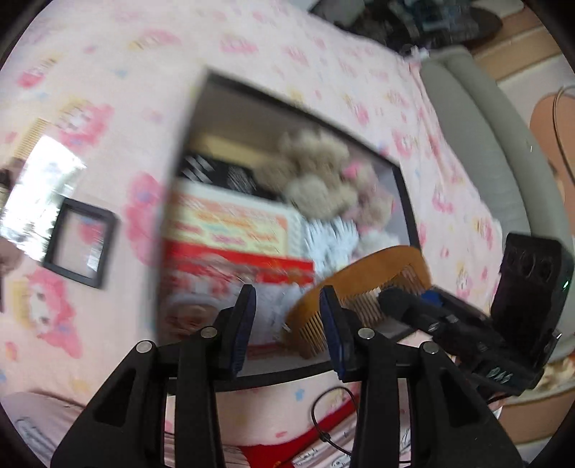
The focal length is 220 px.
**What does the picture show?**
A black two-fingered gripper is over an open dark-rimmed box of packets, fluffy items and a curved brown object, on a pink floral cloth.

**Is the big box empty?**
No, it holds several items

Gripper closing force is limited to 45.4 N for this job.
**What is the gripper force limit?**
45.4 N

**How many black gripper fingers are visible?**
Two

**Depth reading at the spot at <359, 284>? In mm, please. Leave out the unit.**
153

